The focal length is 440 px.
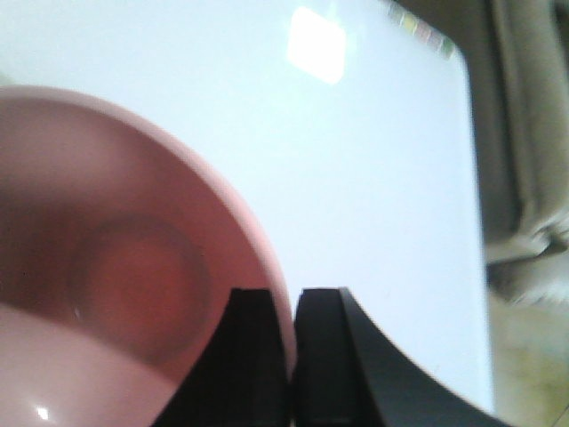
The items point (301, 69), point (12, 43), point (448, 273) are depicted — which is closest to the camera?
point (12, 43)

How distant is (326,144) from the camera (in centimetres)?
50.3

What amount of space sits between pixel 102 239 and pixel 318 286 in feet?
0.982

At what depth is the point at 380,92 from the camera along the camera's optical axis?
58.8 centimetres

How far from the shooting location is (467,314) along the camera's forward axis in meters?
0.569

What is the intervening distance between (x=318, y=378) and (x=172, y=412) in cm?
2.7

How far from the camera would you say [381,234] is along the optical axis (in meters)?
0.518

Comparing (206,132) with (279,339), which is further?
(206,132)

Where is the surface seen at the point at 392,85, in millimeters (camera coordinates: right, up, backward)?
(153, 162, -607)

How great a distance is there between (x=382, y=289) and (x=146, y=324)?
367 mm

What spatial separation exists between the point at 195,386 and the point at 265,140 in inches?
15.11

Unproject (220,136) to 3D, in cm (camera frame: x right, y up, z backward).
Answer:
(-5.9, 6.4, -41.8)

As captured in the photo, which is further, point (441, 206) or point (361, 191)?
point (441, 206)

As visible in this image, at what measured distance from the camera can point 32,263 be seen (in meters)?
0.163

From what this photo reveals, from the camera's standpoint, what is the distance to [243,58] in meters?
0.462

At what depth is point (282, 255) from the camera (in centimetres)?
42.4

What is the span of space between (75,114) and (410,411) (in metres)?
0.124

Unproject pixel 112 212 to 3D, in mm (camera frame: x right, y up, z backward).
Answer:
(-64, -3, -167)

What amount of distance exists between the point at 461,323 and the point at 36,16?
1.825 feet

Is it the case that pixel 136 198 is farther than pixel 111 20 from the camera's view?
No

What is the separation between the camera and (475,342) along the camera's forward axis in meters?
0.561

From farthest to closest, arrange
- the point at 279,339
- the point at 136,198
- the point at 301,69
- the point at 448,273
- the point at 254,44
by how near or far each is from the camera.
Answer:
the point at 448,273 > the point at 301,69 > the point at 254,44 > the point at 136,198 > the point at 279,339

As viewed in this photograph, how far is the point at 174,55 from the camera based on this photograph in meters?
0.413
